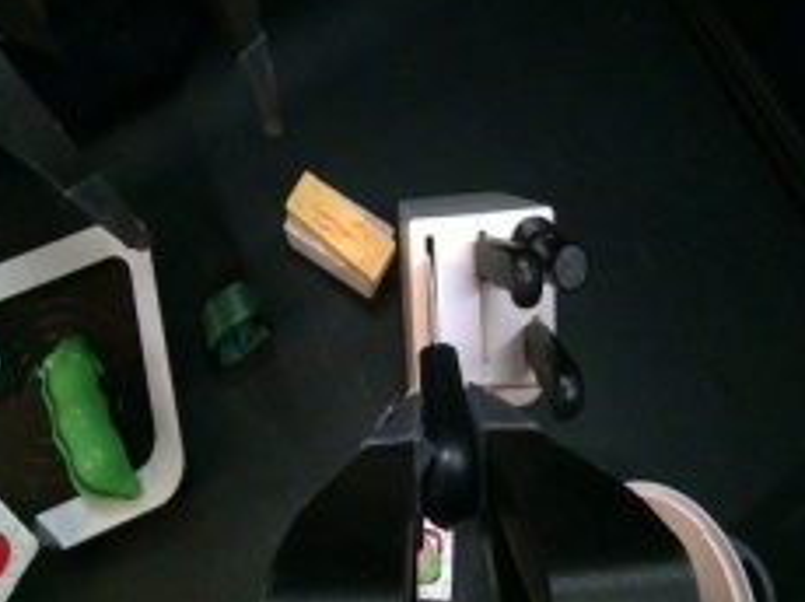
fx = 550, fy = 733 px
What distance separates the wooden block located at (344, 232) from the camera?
I'd say 36.9 cm.
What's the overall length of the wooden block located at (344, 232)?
Roughly 7.6 cm.
